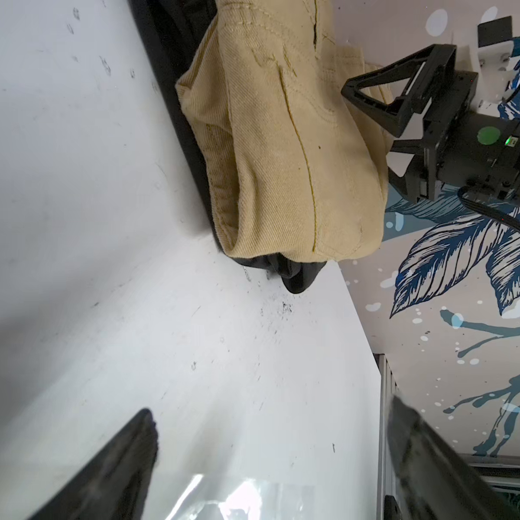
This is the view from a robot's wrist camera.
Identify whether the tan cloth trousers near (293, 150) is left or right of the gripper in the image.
Right

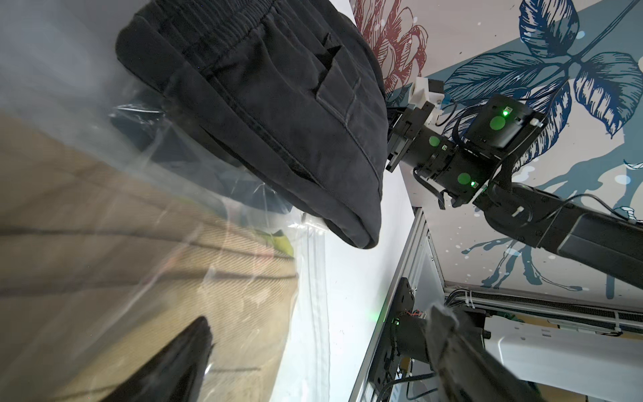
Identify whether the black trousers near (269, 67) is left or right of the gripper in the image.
Left

